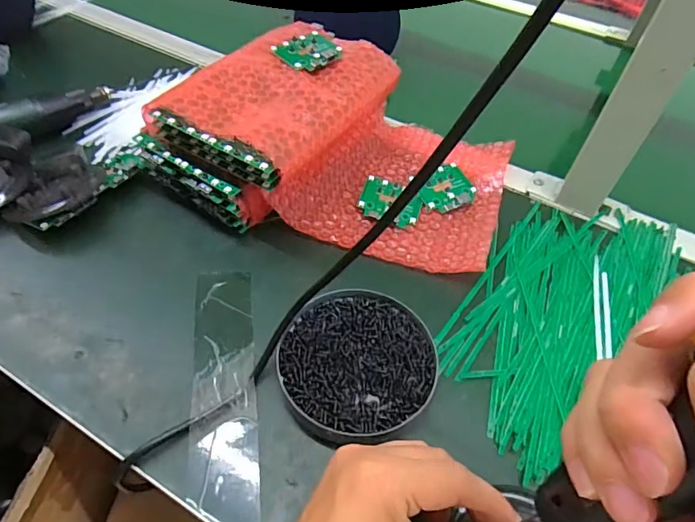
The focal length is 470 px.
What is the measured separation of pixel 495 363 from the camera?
1.189ft

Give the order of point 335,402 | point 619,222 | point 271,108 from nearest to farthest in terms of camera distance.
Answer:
1. point 335,402
2. point 271,108
3. point 619,222

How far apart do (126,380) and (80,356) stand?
0.144 feet

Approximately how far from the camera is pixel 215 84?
411 millimetres

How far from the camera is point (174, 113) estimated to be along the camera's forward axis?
1.260ft

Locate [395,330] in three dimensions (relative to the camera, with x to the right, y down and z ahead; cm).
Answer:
(3.6, 5.2, 35.3)

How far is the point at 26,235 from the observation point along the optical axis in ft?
1.354

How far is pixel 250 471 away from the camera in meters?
0.300

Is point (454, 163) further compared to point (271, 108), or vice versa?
point (454, 163)

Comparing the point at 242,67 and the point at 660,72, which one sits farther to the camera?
the point at 242,67

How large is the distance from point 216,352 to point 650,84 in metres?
0.397

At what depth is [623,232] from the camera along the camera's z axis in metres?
0.458

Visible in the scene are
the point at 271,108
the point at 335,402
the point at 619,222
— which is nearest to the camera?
the point at 335,402

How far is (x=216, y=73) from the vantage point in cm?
41.9

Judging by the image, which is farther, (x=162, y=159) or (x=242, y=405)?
(x=162, y=159)

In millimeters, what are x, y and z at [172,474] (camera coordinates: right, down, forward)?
(-112, 137, 301)

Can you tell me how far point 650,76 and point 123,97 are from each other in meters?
0.531

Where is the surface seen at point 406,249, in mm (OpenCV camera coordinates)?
(53, -11, 424)

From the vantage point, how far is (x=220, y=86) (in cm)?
41.0

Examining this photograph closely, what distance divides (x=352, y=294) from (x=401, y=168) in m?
0.180

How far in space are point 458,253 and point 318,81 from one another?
0.202 m

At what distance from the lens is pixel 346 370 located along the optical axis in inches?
13.12

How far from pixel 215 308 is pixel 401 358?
0.155 m
